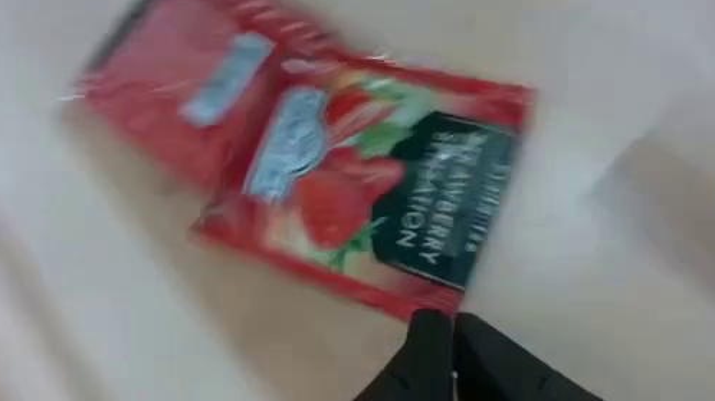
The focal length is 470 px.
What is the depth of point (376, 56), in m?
0.132
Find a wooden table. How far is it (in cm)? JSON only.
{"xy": [695, 160], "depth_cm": 10.7}
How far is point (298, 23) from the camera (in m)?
0.139
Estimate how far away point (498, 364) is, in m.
0.077
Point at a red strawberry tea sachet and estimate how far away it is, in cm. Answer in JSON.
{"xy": [366, 190], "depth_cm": 11.9}
